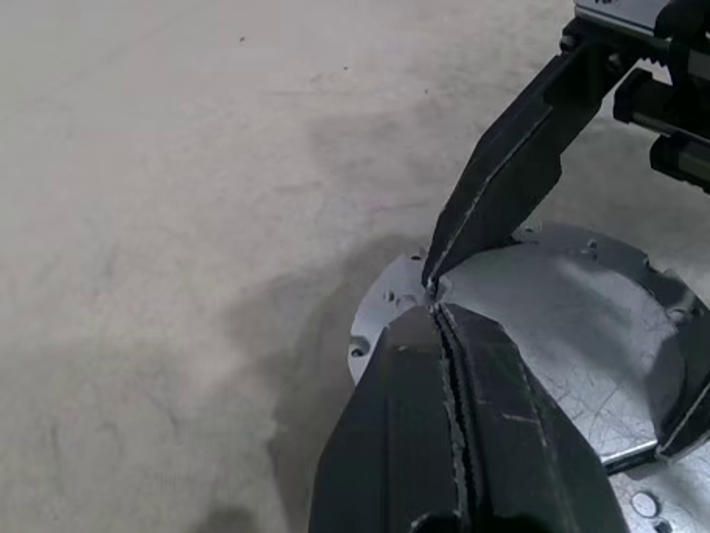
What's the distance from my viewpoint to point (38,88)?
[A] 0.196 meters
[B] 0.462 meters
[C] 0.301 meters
[C] 0.301 meters
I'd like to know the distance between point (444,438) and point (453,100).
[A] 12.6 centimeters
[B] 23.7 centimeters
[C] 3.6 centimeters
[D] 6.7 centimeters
[B] 23.7 centimeters
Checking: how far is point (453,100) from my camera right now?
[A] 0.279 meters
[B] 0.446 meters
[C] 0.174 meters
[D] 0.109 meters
[A] 0.279 meters
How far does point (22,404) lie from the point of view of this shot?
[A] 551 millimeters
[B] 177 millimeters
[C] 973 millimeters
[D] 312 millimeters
[B] 177 millimeters
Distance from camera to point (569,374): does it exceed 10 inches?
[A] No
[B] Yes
[A] No
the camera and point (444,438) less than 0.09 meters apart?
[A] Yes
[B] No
[A] Yes
